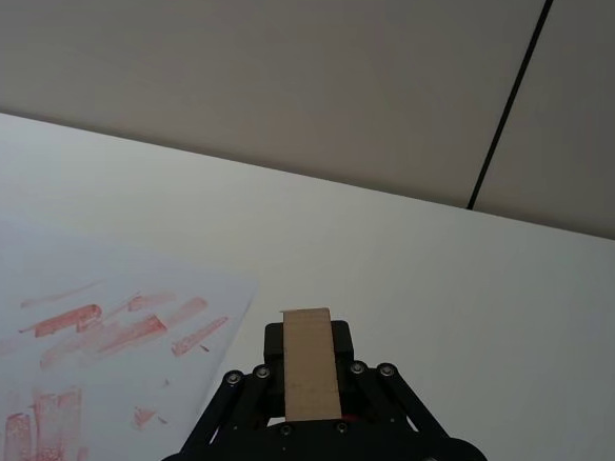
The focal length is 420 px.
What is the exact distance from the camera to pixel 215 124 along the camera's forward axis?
1.305 ft

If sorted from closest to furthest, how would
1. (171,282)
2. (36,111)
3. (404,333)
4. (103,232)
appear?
(404,333) < (171,282) < (103,232) < (36,111)

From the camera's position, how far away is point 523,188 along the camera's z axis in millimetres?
343

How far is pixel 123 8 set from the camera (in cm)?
34.3

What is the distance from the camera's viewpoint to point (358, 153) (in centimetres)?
37.0

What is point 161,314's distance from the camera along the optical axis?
0.285 metres

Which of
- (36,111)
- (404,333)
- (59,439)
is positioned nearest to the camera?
(59,439)

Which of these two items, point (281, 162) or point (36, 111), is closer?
point (281, 162)

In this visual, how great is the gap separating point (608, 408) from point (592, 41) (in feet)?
0.729

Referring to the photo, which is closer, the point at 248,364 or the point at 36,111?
the point at 248,364

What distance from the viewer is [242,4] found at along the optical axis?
31.0 cm

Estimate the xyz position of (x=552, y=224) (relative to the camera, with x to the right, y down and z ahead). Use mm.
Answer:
(208, -5, 357)

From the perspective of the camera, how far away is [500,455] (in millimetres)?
228

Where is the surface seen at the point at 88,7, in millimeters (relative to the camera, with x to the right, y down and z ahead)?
(-191, -195, 352)

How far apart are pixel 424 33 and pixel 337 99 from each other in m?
0.084

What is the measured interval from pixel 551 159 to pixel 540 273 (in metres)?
0.087

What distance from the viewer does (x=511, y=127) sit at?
311 mm

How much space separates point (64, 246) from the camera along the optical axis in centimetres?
32.6

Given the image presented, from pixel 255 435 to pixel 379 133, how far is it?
285 mm

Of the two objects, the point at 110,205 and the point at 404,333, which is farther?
the point at 110,205

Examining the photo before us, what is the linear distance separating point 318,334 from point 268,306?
142mm

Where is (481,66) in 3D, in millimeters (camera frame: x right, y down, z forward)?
(121, -113, 288)

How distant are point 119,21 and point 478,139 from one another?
0.318 metres
